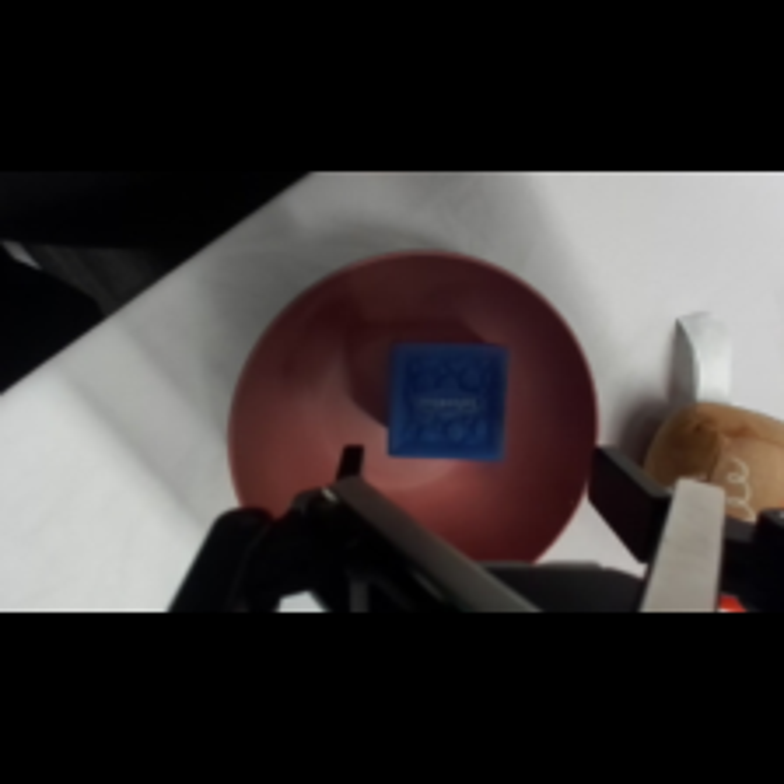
> Is the blue cube at column 446, row 400 more than 9.8 cm wide from edge to edge?
No.
> Using the pink bowl at column 313, row 386 as the anchor, say whether the blue cube at column 446, row 400 is right or left of it in the image.
right
